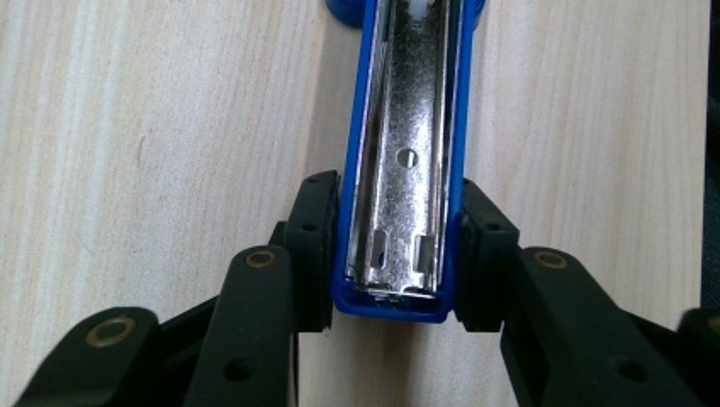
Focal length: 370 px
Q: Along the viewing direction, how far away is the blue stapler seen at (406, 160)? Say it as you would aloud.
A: Eight centimetres.
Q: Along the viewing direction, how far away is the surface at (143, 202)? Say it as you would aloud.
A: Eleven centimetres.
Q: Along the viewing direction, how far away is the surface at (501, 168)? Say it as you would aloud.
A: Twelve centimetres.
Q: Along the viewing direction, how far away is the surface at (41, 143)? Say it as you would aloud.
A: Eleven centimetres.
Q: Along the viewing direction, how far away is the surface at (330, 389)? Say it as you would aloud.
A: Eleven centimetres.
